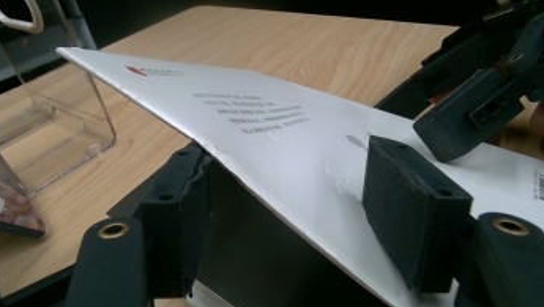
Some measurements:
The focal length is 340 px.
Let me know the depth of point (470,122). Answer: 14.8cm
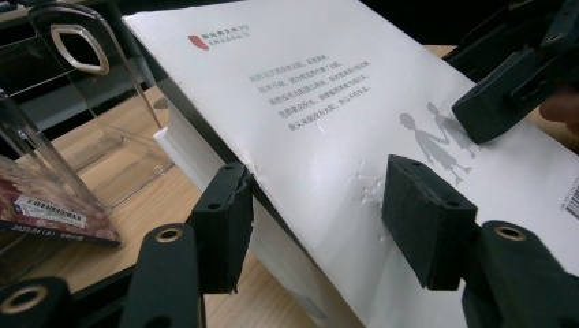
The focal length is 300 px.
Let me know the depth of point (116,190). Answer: 28.0cm
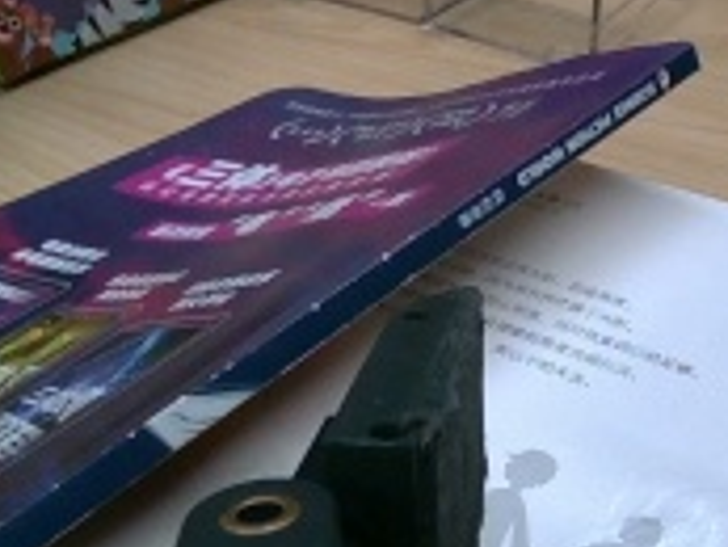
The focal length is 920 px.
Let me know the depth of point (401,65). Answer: 38.3cm
